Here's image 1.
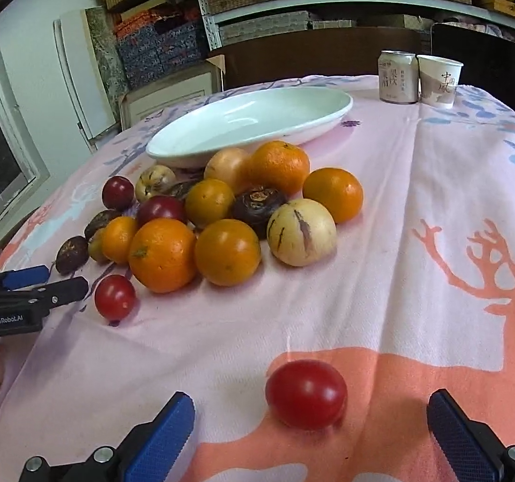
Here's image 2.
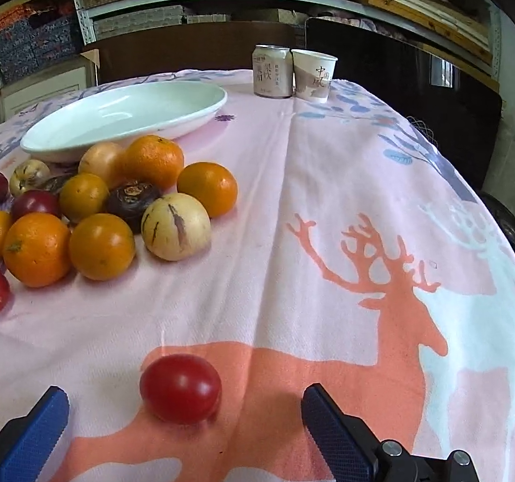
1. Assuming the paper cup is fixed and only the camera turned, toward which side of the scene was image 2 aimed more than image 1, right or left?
Right
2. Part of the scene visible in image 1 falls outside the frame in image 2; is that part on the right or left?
Left
